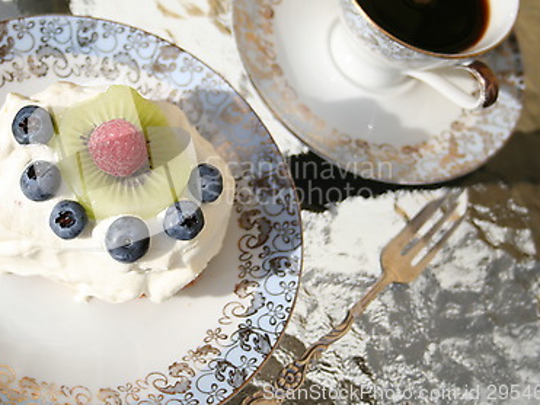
(1) What is the distance between the camera and the blueberry located at (127,239)?
Solution: Roughly 0.360 m.
(2) depth from camera for the point at (200,24)
Solution: The depth is 0.484 m.
(3) How far off is the pink raspberry located at (118,147) from whoever took this picture?
Solution: The camera is 0.358 m from the pink raspberry located at (118,147).
